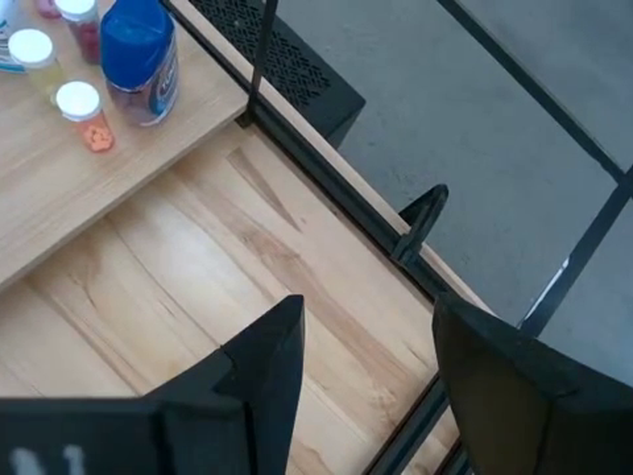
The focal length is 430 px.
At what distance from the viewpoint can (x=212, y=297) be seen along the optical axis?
1.270ft

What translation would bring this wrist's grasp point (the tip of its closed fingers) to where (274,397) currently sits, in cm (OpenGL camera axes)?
(-2.1, -0.9, 3.4)

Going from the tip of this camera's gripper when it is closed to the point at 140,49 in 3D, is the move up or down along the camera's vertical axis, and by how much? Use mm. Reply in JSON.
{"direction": "up", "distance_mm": 144}

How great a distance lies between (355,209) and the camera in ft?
1.41

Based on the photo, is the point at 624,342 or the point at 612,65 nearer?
the point at 624,342

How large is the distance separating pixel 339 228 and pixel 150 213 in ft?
0.59

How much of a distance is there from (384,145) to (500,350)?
1.46m

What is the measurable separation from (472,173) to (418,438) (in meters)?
1.32

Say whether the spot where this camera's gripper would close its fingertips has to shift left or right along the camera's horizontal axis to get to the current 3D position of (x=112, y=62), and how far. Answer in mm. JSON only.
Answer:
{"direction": "left", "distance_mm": 152}

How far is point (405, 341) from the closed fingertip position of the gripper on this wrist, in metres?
0.33

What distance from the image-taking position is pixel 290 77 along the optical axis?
2.599 ft

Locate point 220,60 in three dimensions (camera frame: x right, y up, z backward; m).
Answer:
(-0.090, 0.169, -0.410)

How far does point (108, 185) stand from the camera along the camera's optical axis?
34.7 centimetres

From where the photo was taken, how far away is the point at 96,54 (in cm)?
36.2

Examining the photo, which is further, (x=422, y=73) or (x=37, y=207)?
(x=422, y=73)

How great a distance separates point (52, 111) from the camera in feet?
1.16

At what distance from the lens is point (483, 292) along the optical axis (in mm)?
1412

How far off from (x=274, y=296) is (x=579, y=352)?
1436mm

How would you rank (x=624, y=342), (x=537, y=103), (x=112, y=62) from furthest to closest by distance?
(x=537, y=103)
(x=624, y=342)
(x=112, y=62)

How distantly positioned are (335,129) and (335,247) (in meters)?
0.42

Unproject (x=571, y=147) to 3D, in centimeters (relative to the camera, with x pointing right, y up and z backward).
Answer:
(103.1, 36.5, -169.0)

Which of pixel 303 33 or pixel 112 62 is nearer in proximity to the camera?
pixel 112 62

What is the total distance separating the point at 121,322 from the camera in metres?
0.36

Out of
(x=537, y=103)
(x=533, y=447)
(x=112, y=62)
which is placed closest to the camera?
(x=533, y=447)

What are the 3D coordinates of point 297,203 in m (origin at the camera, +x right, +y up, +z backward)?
(-0.019, 0.033, -0.431)

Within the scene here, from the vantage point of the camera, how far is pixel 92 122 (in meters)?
0.31

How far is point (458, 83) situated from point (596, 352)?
1101 mm
